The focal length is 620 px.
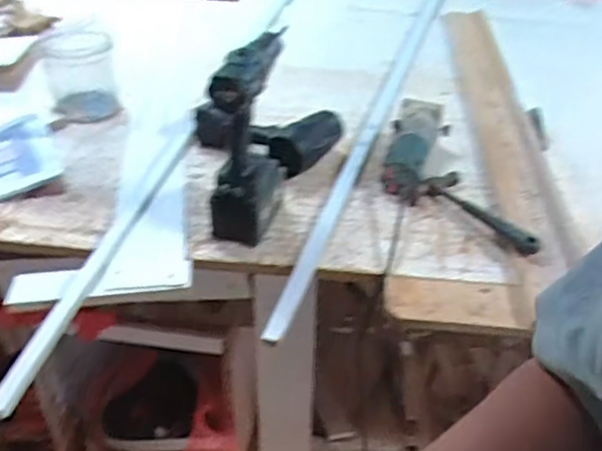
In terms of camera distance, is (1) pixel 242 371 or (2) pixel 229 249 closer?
(2) pixel 229 249

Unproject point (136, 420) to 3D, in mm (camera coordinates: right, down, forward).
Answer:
(-397, 473, 1501)

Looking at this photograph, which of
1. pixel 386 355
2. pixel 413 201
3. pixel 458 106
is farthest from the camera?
pixel 386 355

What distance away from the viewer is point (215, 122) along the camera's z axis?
1187 mm

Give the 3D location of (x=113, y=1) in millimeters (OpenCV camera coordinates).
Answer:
(-587, -702, 1940)

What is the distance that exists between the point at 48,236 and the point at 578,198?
92.4cm

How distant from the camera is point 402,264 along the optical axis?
94.9 centimetres

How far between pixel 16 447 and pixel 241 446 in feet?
2.261

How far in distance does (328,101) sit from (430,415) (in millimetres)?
904

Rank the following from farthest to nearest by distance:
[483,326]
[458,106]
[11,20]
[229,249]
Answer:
[11,20] > [458,106] > [229,249] > [483,326]

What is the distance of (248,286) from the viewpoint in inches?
41.50

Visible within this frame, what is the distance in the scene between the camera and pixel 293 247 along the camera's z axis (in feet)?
3.153

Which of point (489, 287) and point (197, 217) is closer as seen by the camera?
point (489, 287)

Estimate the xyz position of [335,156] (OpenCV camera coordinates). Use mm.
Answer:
(65, -127, 1150)

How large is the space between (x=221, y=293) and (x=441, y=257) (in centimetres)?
38.0

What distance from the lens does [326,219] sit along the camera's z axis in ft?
3.327

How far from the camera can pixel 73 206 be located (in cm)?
105.2

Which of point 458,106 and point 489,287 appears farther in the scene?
point 458,106

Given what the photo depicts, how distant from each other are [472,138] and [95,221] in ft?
2.499

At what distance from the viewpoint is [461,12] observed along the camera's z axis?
72.11 inches

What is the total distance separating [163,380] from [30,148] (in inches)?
24.37

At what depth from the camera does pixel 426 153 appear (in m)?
1.178

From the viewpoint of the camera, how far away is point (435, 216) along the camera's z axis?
105.5cm
